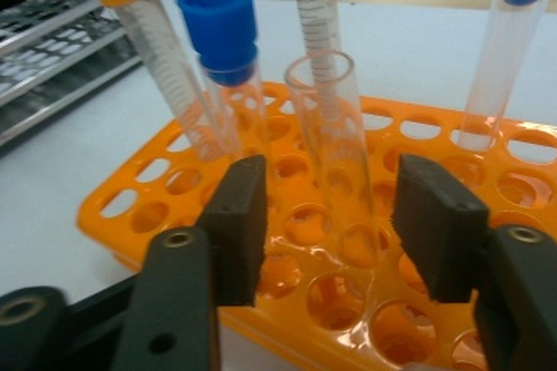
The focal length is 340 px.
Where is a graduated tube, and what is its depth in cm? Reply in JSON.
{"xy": [485, 112], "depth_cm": 12.6}
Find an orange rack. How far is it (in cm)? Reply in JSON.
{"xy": [342, 316], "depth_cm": 10.6}
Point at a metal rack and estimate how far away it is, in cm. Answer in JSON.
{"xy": [56, 50], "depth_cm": 30.8}
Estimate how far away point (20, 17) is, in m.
0.304
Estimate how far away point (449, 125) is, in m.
0.149
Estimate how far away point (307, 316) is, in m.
0.104
